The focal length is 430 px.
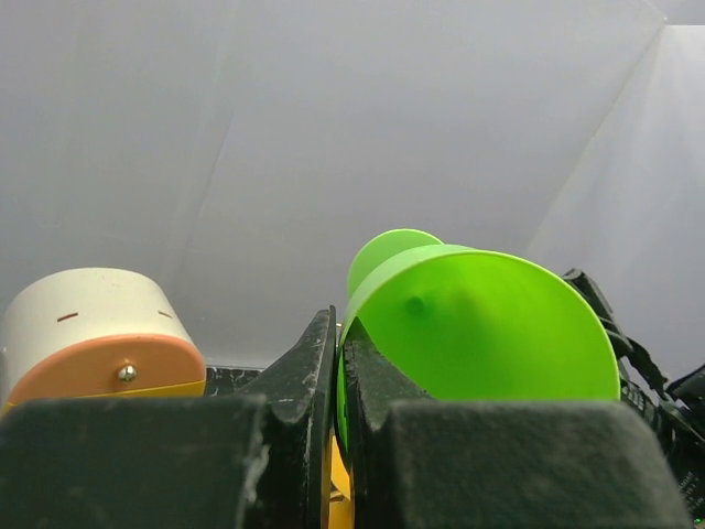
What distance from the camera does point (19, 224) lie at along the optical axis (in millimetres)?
663

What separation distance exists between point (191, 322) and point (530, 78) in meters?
0.840

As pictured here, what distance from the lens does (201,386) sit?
593mm

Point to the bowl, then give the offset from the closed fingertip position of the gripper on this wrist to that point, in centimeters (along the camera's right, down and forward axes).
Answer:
(485, 331), offset (5.9, 0.7, 2.6)

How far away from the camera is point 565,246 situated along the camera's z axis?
987mm

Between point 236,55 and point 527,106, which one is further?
point 527,106

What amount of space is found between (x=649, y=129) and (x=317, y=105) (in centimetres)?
66.8

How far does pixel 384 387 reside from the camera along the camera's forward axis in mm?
84

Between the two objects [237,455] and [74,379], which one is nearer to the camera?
[237,455]

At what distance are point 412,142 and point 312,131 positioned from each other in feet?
0.681

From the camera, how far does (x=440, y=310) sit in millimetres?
190

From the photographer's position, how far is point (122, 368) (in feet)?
1.652

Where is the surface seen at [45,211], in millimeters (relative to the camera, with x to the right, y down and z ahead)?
(-468, -88, 668)

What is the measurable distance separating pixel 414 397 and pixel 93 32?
0.710 metres

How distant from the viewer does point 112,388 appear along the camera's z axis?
507mm

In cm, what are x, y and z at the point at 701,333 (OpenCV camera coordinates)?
(59.8, 11.0, 71.5)

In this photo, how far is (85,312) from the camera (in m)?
0.511

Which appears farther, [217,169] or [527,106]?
[527,106]
